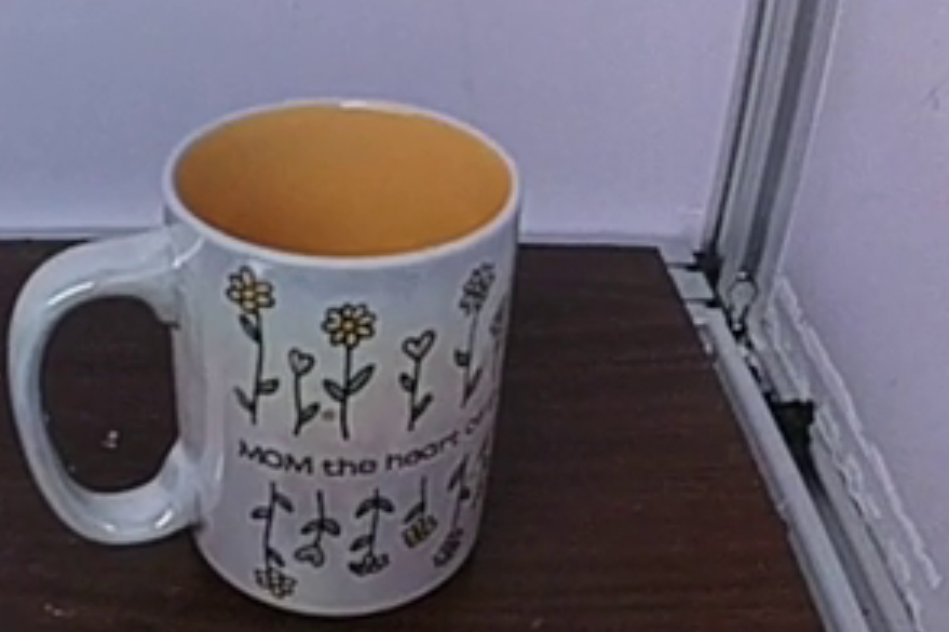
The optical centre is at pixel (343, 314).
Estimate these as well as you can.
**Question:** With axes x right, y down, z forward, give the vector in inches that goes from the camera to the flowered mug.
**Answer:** (-0.3, 2.0, 10.6)

